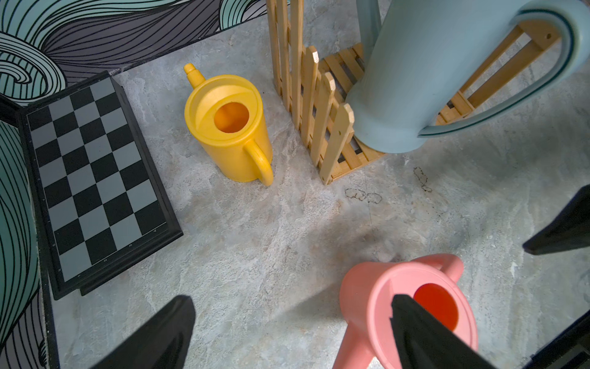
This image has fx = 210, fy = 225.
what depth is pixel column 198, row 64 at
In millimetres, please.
421 millimetres
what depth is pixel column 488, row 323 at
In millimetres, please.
283 millimetres
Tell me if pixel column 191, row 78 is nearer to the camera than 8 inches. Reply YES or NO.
NO
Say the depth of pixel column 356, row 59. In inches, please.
15.8 inches
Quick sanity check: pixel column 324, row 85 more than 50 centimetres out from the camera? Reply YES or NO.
NO
